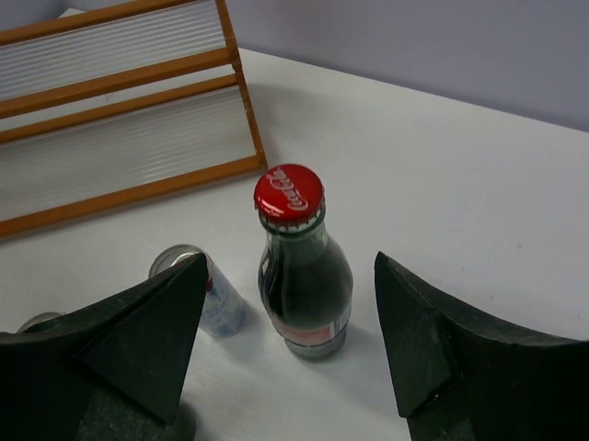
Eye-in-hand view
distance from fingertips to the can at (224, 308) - 201 mm.
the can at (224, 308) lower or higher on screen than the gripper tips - Lower.
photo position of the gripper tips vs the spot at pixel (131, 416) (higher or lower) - Higher.
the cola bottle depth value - 189 mm.
